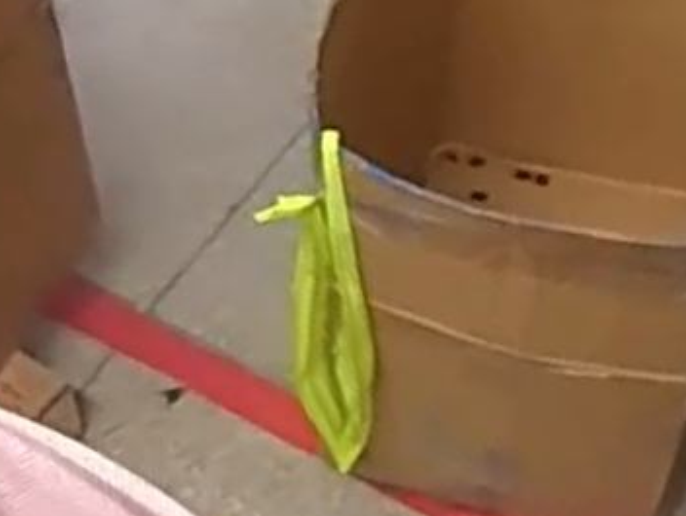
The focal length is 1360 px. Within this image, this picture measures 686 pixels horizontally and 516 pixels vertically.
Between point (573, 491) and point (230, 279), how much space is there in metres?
0.48

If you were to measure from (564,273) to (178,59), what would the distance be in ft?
3.37

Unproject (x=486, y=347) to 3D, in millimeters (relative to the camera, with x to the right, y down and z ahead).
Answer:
(122, 76, 1153)

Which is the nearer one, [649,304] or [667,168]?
[649,304]

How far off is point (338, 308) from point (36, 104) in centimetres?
33.8

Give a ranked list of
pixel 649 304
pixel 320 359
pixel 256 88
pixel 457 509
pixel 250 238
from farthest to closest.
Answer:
1. pixel 256 88
2. pixel 250 238
3. pixel 457 509
4. pixel 320 359
5. pixel 649 304

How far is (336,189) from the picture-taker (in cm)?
108.3

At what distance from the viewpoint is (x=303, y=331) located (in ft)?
4.02

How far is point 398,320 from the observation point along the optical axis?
118.0cm

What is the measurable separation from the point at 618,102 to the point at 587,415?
1.659 ft

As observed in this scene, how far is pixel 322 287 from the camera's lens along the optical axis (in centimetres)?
116.2

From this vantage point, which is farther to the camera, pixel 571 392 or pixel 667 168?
pixel 667 168

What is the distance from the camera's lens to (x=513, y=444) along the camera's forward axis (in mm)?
1266

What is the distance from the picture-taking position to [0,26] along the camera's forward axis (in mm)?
1154

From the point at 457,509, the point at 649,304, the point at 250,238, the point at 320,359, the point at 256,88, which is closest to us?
the point at 649,304

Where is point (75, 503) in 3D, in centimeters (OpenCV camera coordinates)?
(-4.3, 3.9, 22.1)

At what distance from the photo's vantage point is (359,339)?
1182 mm

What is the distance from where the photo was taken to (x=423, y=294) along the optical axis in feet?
3.69

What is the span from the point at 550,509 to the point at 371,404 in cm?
23.7

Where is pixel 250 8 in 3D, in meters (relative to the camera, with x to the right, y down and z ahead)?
(-0.134, -0.362, 1.971)

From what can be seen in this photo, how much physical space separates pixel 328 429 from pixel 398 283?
23.6 centimetres

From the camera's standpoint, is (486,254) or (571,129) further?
(571,129)

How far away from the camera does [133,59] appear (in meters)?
1.96
